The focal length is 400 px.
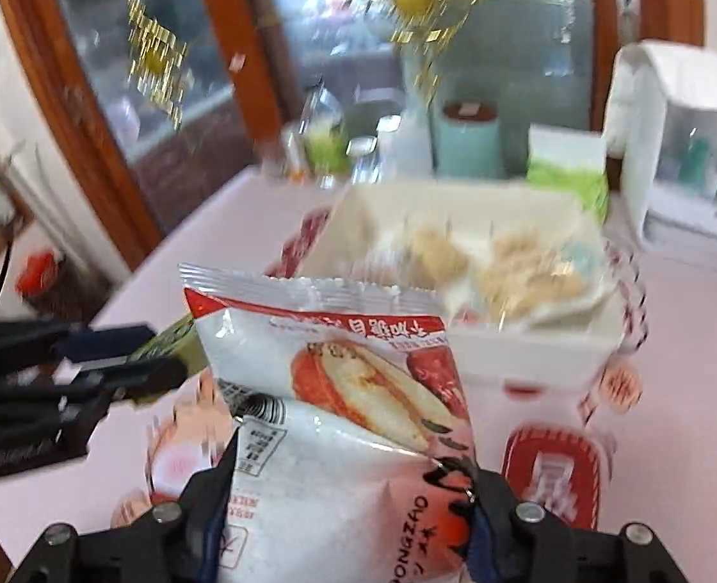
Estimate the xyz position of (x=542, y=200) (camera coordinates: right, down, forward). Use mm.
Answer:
(229, -118, 443)

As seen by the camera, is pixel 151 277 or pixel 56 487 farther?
pixel 151 277

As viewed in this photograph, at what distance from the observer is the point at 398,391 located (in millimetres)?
104

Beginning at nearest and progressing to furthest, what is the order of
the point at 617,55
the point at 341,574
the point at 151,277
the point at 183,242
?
the point at 341,574, the point at 617,55, the point at 151,277, the point at 183,242

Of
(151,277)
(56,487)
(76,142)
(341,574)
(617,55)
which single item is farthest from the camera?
(76,142)

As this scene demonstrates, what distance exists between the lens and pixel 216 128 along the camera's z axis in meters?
0.863

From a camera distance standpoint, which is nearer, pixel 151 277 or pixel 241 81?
pixel 151 277

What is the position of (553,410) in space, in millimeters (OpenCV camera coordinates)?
(183, 107, 320)

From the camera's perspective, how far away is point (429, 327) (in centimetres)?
12.2

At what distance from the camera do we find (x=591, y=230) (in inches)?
15.16

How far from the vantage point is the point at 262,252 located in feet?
1.895

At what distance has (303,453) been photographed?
9.0cm

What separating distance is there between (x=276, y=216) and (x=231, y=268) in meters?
0.137

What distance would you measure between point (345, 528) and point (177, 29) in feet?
3.197

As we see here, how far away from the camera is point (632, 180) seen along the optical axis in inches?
17.78

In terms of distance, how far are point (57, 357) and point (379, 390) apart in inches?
6.72

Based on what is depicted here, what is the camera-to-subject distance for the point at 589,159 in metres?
0.494

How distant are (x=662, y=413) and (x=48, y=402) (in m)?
0.461

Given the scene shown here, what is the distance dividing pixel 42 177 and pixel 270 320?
1.614 meters

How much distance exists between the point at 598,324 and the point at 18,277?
1736mm

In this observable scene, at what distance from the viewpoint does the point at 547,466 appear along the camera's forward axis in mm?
284

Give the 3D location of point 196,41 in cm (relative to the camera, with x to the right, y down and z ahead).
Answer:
(-35.0, -57.1, 69.1)

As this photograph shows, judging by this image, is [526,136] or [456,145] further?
[526,136]
